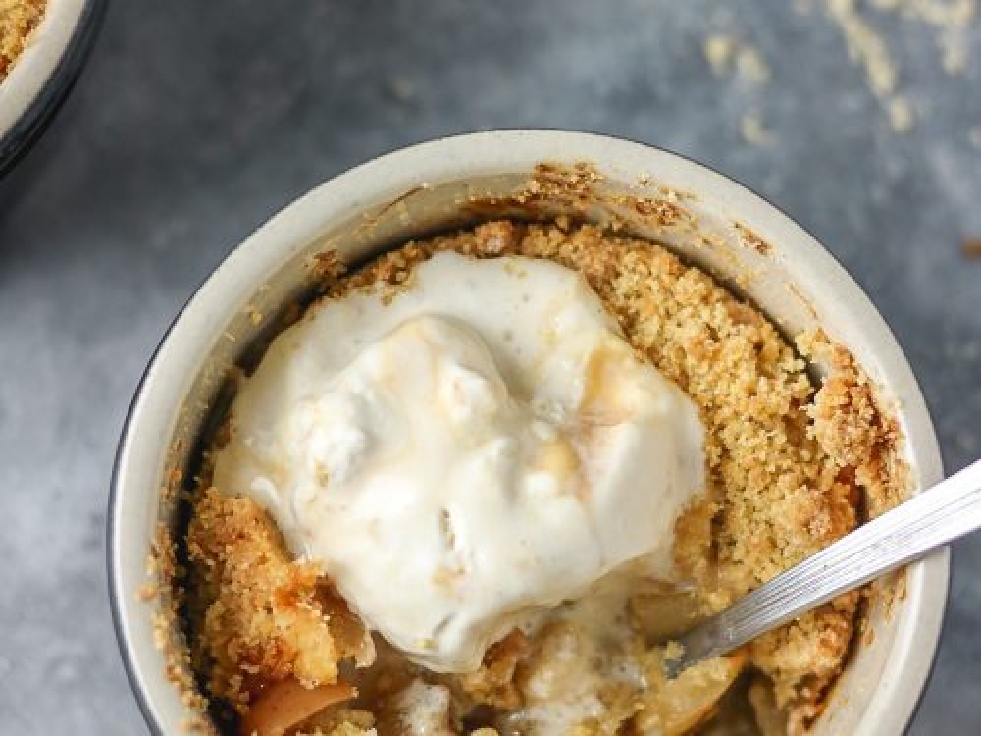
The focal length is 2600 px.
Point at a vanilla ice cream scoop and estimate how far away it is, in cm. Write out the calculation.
Pixel: (465, 450)
Endpoints: (226, 446), (701, 458)
Apparent size = sqrt((701 - 226)^2 + (458 - 446)^2) = 475 px
True size: about 5.6 cm
Distance from the camera = focal length * true size / apparent size = 2600 * 5.6 / 475 = 30.7 cm
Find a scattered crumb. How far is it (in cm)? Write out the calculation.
Pixel: (736, 59)
Endpoints: (703, 44), (770, 75)
Apparent size = sqrt((770 - 703)^2 + (75 - 44)^2) = 74 px
True size: about 1.0 cm
Distance from the camera = focal length * true size / apparent size = 2600 * 1.0 / 74 = 35.1 cm
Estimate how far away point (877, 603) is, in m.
0.32
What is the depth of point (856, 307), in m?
0.31
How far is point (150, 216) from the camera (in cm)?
35.6
